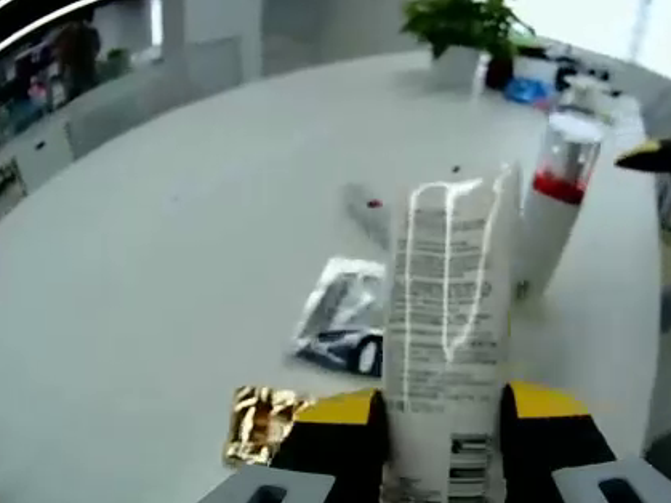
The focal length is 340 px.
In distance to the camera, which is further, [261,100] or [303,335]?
[261,100]

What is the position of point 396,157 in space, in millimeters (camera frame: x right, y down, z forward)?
(89, -142, 497)

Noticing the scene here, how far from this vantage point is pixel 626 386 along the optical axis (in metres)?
0.18

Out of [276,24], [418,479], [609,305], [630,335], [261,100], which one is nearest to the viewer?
[418,479]

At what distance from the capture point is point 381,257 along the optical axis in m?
0.33

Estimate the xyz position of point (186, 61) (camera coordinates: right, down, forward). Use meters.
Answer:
(-0.832, -0.924, 1.430)

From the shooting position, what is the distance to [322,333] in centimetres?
26.6

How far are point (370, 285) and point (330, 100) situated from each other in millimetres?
610

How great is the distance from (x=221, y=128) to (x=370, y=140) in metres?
0.34

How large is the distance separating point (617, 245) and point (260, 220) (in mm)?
434

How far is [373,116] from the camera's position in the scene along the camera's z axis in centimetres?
65.1

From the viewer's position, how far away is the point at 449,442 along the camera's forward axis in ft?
0.31

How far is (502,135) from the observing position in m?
0.56

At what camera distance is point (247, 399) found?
230 millimetres

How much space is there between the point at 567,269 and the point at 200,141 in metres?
0.67

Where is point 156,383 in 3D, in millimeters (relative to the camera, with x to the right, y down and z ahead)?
(-159, 107, 243)

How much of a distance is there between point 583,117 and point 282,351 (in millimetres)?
926

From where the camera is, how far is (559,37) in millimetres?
1466

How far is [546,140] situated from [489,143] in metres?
0.40

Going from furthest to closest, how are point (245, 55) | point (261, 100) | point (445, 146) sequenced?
point (245, 55) → point (261, 100) → point (445, 146)

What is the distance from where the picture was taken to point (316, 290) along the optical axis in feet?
1.00

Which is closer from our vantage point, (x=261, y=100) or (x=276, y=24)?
(x=261, y=100)
